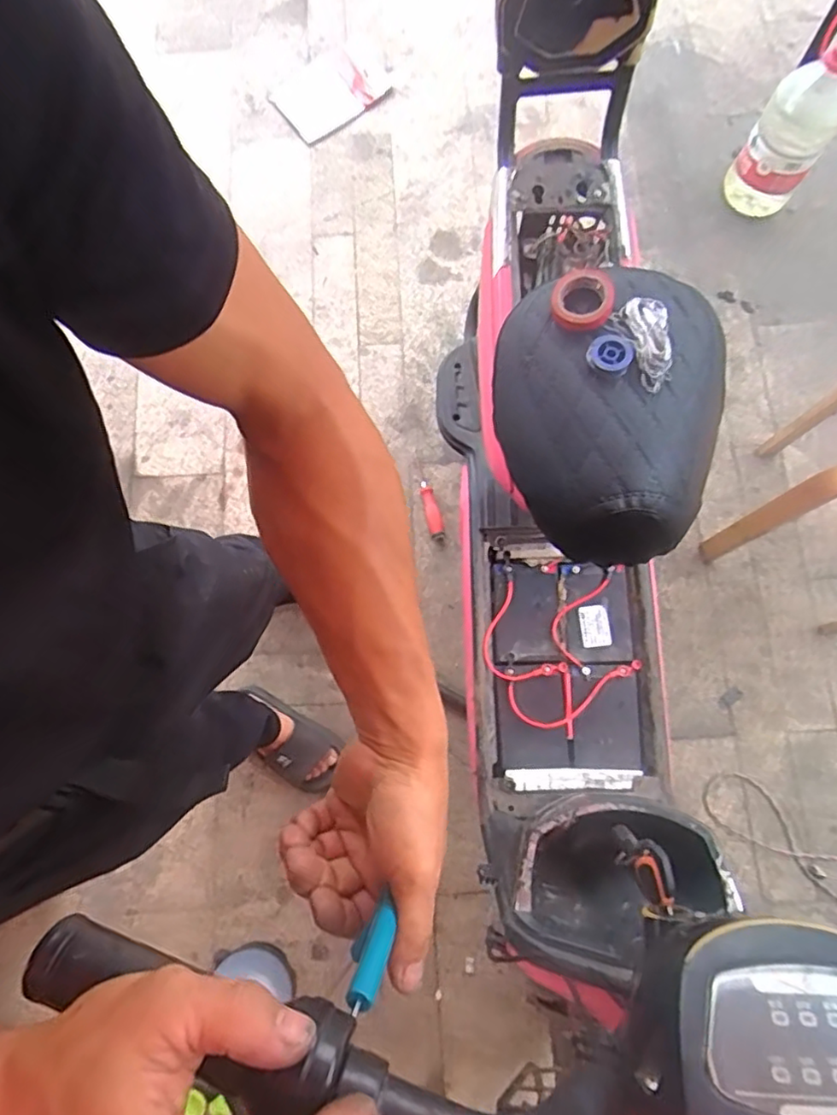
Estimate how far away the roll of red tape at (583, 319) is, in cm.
60.8
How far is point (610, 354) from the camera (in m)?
0.586
